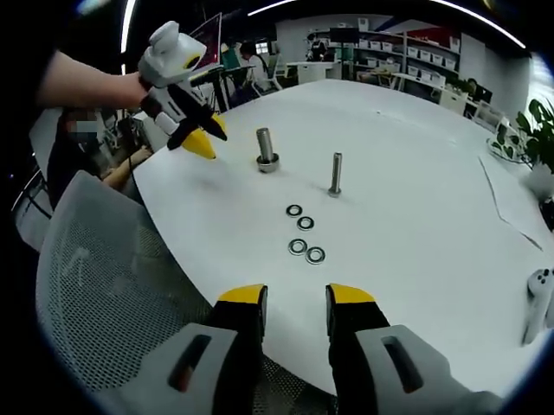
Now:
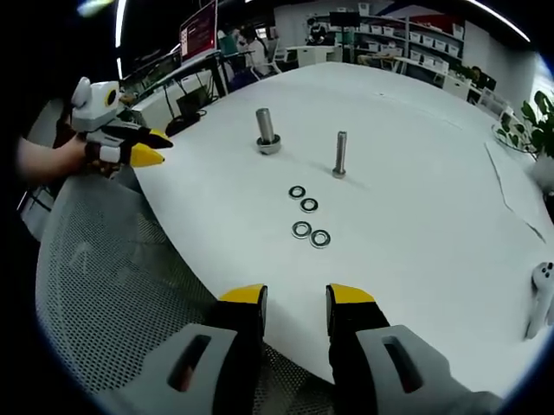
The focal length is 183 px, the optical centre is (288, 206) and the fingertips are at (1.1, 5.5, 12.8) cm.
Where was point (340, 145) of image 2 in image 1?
[336, 166]
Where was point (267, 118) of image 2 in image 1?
[267, 137]
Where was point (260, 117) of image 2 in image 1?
[260, 136]
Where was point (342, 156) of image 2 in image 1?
[337, 176]
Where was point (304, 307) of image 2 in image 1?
[303, 317]
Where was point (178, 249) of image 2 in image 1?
[177, 262]
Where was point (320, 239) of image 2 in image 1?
[315, 256]
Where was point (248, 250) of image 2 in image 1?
[246, 264]
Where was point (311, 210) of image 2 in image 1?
[307, 228]
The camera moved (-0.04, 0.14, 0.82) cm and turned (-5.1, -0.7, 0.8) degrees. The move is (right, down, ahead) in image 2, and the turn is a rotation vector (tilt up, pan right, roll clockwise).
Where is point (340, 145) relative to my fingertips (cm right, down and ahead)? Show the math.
Same point in image 1: (336, 166)
Lens distortion: small
With the camera's turn undone = (336, 166) rotated by (5.1, 0.7, -0.8) degrees = (339, 148)
Parallax in y = 148 − 145 = 3 px, too small to triangulate
Depth by eye ≈ 18.8 cm
Right of the camera ≈ 5.7 cm
Down from the camera ≈ -6.7 cm
From the fingertips = (right, down, depth) − fingertips = (5.7, -6.7, 18.8) − (1.1, 5.5, 12.8) = (4.6, -12.2, 6.0) cm
Would the fingertips close on that exact spot? no
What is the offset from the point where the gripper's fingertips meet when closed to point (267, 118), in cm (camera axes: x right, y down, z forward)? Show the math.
Same point in image 1: (267, 137)
Lens distortion: small
With the camera's turn undone = (267, 137) rotated by (5.1, 0.7, -0.8) degrees = (267, 118)
Parallax in x = 267 − 267 = 0 px, too small to triangulate
Depth by eye ≈ 23.2 cm
Right of the camera ≈ -2.9 cm
Down from the camera ≈ -12.2 cm
From the fingertips = (right, down, depth) − fingertips = (-2.9, -12.2, 23.2) − (1.1, 5.5, 12.8) = (-4.0, -17.7, 10.4) cm
Would the fingertips close on that exact spot? no
